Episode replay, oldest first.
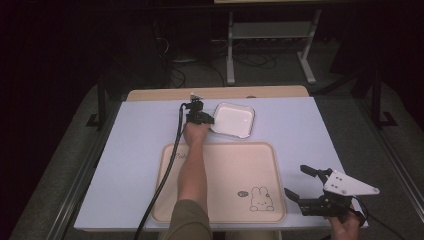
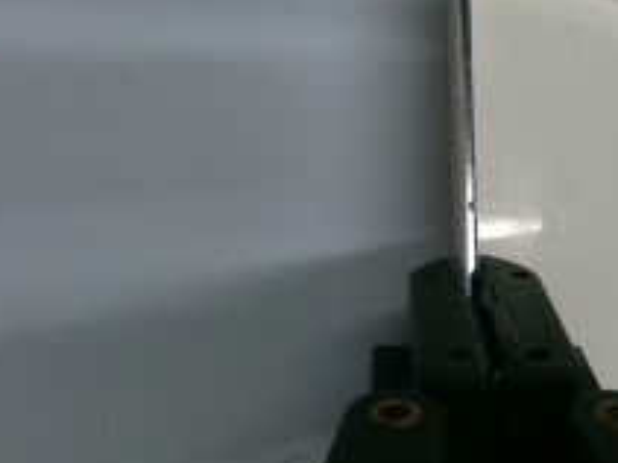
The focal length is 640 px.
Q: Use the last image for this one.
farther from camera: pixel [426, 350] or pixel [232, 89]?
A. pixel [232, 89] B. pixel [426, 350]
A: A. pixel [232, 89]
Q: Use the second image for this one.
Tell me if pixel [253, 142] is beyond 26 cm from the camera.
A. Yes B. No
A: B. No
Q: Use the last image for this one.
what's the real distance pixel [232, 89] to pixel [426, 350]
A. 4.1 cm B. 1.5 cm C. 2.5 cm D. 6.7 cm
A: D. 6.7 cm
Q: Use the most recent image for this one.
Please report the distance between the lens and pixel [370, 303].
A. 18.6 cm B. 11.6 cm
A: B. 11.6 cm
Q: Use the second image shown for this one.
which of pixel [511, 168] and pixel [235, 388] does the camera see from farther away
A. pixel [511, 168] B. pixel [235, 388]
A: A. pixel [511, 168]
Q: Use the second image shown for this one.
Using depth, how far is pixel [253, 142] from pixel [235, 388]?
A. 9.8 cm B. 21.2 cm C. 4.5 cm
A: C. 4.5 cm
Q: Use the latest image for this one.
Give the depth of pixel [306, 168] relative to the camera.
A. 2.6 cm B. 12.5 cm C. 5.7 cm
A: B. 12.5 cm
